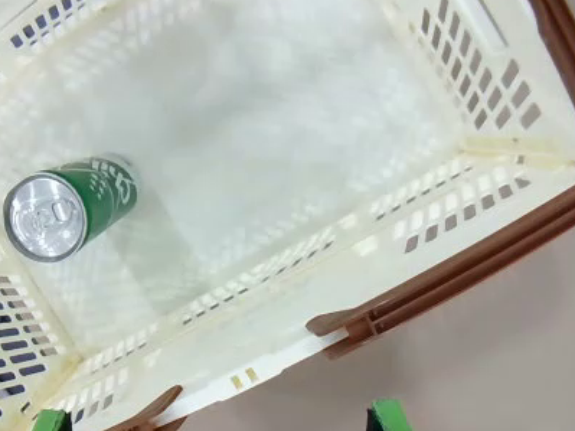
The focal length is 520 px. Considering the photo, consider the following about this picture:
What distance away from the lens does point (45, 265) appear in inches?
15.91

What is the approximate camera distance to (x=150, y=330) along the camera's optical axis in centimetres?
40.7

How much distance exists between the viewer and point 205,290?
1.335 ft

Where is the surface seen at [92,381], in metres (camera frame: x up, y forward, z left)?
(-0.117, 0.341, 0.138)

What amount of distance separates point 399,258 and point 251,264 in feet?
0.614

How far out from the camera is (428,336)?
415 mm

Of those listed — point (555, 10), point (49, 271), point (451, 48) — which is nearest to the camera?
point (555, 10)

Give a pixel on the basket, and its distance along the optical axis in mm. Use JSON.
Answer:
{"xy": [546, 149], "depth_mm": 243}

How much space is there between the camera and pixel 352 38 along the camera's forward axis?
37.8cm

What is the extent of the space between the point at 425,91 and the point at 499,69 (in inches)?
5.18

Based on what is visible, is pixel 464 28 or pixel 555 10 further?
pixel 464 28

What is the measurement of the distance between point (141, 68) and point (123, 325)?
0.685ft

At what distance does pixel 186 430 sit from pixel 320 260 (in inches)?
8.63

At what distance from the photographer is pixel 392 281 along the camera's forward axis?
210mm

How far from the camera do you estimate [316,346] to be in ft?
0.685

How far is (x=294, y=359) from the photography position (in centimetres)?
21.1

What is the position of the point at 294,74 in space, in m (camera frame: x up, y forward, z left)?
(0.106, 0.383, -0.007)

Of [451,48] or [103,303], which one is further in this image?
[103,303]
